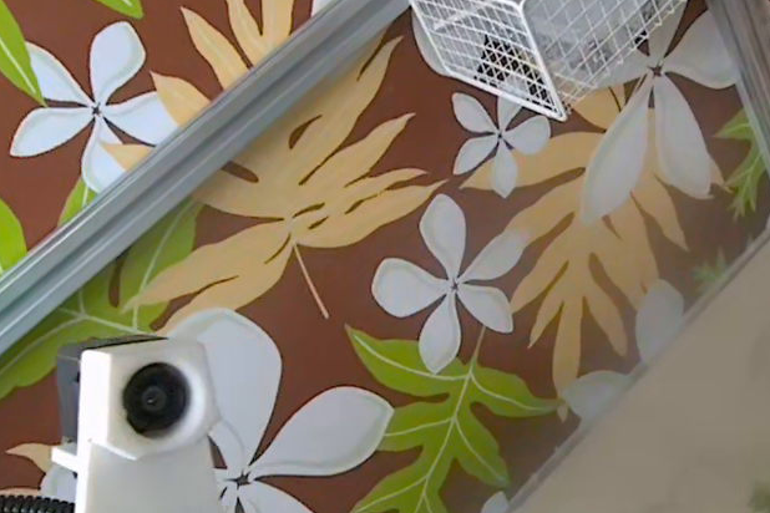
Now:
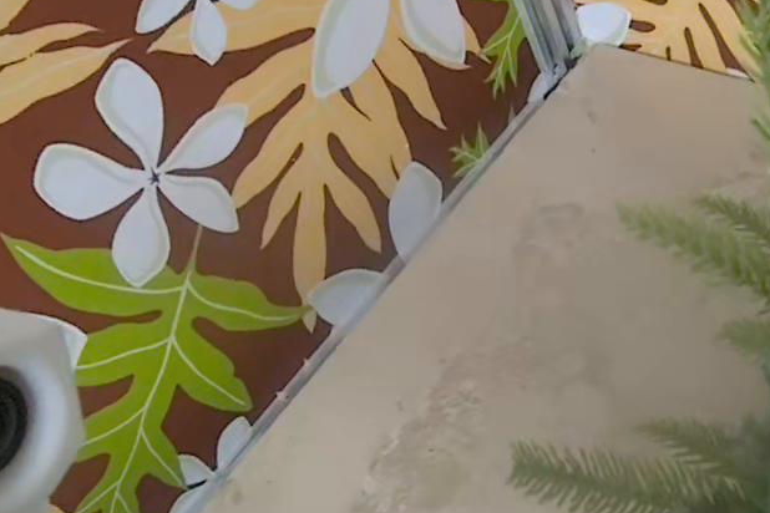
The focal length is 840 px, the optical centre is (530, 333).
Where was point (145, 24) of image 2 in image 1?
[459, 168]
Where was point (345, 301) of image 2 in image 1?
[594, 398]
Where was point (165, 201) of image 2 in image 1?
[460, 304]
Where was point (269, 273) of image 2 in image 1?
[533, 368]
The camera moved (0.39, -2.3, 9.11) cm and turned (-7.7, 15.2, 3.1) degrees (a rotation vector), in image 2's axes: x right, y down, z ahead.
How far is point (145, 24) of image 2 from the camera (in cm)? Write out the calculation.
In image 1: (459, 168)
Lens distortion: small, but non-square pixels can throw off triangulation
Depth ≈ 55.1 cm
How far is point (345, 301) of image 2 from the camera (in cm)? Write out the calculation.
In image 1: (594, 398)
Lens distortion: small
Corrected for the turn = (594, 398) rotated by (7.7, -15.2, -3.1) degrees = (369, 287)
Parallax in x = 369 - 345 = 24 px
Pixels from centre = 369 - 530 = -161 px
Depth = (focal length * move right - pixels from centre * move ahead) / parallax = (840 * 0.39 - (-161) * 9.11) / 24 = (327.6 - (-1466.71)) / 24 = 1794.31 / 24 = 74.8 cm
